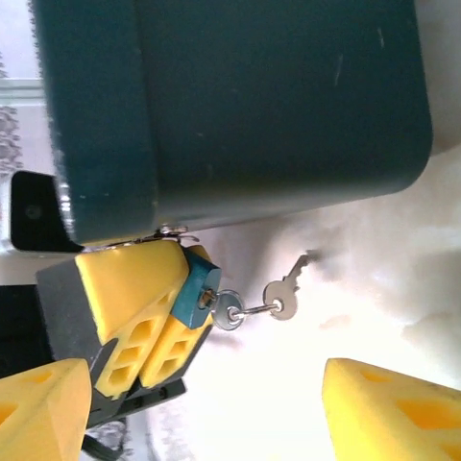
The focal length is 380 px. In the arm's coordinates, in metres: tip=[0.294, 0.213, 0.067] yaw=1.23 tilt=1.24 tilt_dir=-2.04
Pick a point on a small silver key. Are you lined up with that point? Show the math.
Small silver key: pixel (287, 288)
Where the gripper would land if lowered straight down: (391, 331)
Error right in the image ≈ -0.027 m
Error up in the image ≈ 0.005 m
Image right, in the arm's axes = (cos(yaw), sin(yaw)) = (cos(1.23), sin(1.23)) = (0.334, 0.942)
Image up, in the arm's axes = (-sin(yaw), cos(yaw)) = (-0.942, 0.334)
Move = error right · image right + error up · image up = -0.027 · (0.334, 0.942) + 0.005 · (-0.942, 0.334) = (-0.014, -0.024) m
New position = tip + move = (0.294, 0.213) + (-0.014, -0.024) = (0.280, 0.189) m
Length of the move = √((-0.014)² + (-0.024)²) = 0.028 m
Lined up (within 0.02 m)? 0.028 ≥ 0.02, so no
